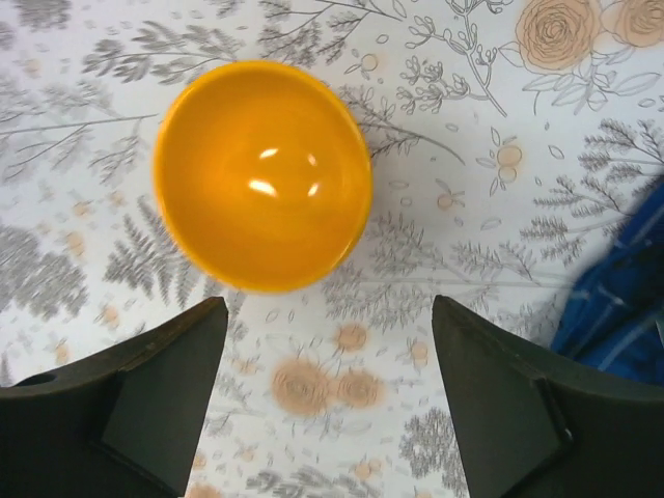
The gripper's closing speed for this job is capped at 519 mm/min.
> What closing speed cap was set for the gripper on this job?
The closing speed is capped at 519 mm/min.
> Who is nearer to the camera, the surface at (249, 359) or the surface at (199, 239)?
surface at (199, 239)
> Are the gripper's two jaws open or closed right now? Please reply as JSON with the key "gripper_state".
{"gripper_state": "open"}
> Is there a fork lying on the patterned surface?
No, there isn't.
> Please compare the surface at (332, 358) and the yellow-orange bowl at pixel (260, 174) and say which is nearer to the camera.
yellow-orange bowl at pixel (260, 174)
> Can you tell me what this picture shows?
A shiny yellow-orange bowl sits on a white surface printed with flowers and leafy sprigs, with two dark gripper jaws at the bottom and something blue at the right edge.
